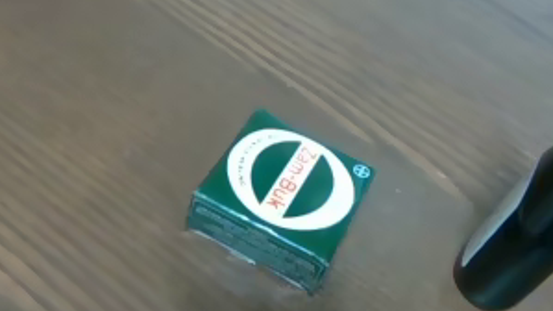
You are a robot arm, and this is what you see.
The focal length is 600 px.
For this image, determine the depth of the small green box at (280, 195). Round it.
25 cm
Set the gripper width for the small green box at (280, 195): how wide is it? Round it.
6 cm
